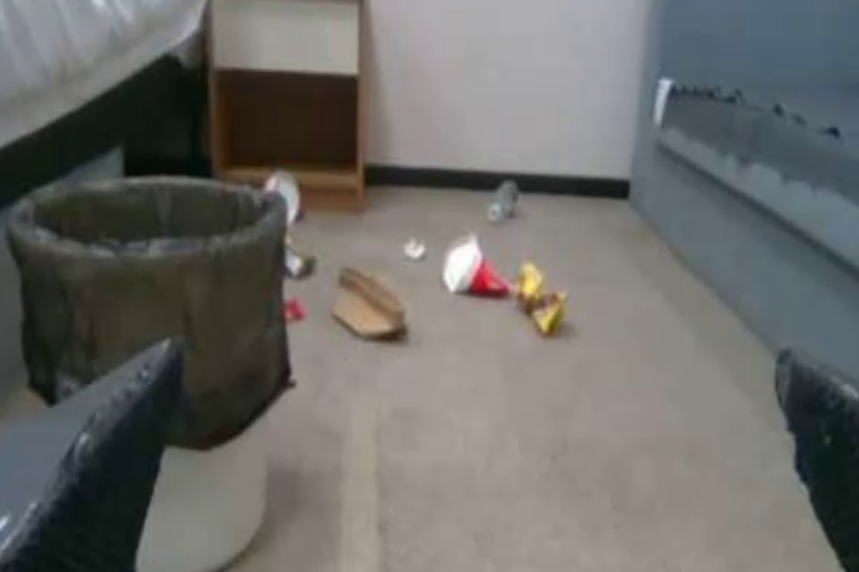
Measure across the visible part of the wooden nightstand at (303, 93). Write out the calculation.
Real span: about 39.6 cm
Edges: (209, 93), (363, 94)
Span in the image = sqrt((363 - 209)^2 + (94 - 93)^2) = 154 px
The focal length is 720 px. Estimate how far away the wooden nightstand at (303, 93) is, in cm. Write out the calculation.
Distance from the camera = focal length * real span / span in the image = 720 * 39.6 / 154 = 185.1 cm
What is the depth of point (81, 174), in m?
1.231
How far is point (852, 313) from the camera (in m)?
0.992
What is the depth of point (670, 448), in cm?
93.5
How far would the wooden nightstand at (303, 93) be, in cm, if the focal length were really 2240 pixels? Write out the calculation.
Distance from the camera = focal length * real span / span in the image = 2240 * 39.6 / 154 = 576.0 cm
